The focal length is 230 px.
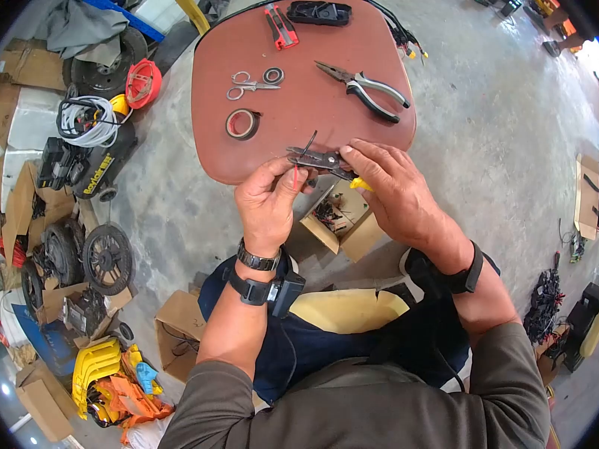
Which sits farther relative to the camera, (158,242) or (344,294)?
(158,242)

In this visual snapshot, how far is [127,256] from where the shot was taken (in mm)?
950

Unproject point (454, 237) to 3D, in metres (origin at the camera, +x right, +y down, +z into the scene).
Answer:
(0.191, 0.016, 0.236)

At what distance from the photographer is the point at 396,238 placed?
0.257m

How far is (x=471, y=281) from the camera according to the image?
0.222 m

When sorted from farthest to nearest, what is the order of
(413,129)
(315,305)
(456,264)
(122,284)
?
1. (122,284)
2. (315,305)
3. (413,129)
4. (456,264)

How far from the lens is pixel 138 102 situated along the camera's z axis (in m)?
0.778

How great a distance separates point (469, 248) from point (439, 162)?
1.977 ft

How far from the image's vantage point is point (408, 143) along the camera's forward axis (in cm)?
31.1

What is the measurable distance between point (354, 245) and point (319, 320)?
10.22 inches

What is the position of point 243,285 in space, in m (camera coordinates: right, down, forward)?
(-0.075, 0.081, 0.291)

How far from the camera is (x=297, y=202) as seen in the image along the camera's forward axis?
80.6 centimetres

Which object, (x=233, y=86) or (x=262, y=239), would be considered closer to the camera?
(x=262, y=239)

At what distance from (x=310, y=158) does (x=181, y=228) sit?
848 millimetres

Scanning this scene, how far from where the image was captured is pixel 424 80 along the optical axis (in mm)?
648

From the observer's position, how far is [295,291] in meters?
0.319

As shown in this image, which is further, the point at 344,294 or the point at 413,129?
the point at 344,294

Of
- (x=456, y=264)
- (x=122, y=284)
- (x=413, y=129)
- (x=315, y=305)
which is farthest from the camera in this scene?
(x=122, y=284)

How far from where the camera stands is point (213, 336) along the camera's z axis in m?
0.291

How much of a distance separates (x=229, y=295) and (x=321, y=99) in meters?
0.321

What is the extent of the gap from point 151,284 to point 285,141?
109.0 centimetres

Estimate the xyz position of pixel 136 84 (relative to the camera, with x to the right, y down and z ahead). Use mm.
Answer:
(-787, -684, 743)

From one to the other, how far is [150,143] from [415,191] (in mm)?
1117
